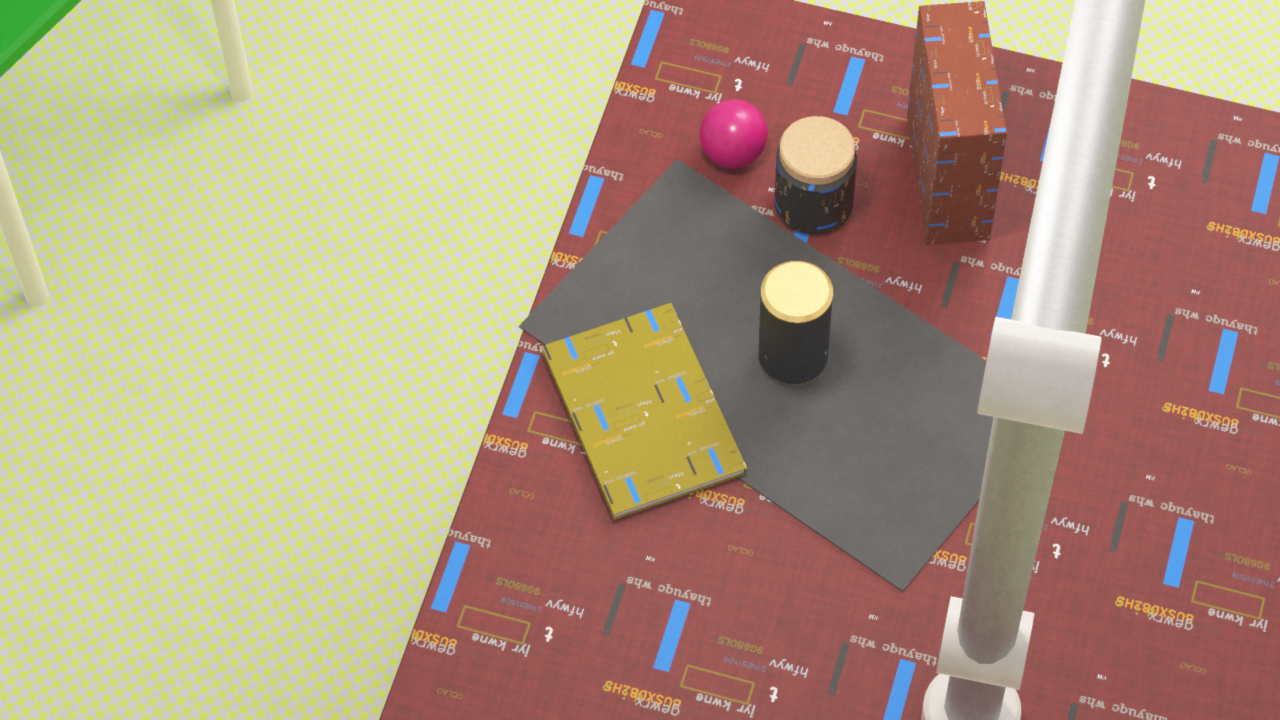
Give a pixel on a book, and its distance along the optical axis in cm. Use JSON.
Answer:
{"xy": [643, 411], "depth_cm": 286.4}

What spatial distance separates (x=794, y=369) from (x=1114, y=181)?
397mm

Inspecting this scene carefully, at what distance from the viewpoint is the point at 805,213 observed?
2.941 meters

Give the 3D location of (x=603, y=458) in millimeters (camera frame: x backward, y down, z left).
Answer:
(-2840, 91, 34)

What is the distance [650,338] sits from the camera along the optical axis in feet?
9.528

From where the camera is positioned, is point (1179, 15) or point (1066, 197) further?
point (1179, 15)

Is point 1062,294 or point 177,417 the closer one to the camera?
point 1062,294

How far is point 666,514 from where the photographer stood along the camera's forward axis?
111.21 inches

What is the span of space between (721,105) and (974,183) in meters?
0.268

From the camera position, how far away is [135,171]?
383.9 centimetres

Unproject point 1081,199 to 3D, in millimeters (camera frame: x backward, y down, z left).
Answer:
(-2103, -110, -303)

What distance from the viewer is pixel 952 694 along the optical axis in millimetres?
2636

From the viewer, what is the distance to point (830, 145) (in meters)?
2.907

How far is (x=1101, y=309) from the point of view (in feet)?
9.613

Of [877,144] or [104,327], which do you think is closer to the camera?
[877,144]

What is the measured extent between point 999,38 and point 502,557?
1.397m

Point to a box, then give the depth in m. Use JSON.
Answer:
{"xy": [955, 122], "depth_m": 2.819}

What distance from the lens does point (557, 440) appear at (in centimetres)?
286.5

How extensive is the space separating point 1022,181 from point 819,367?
304 millimetres
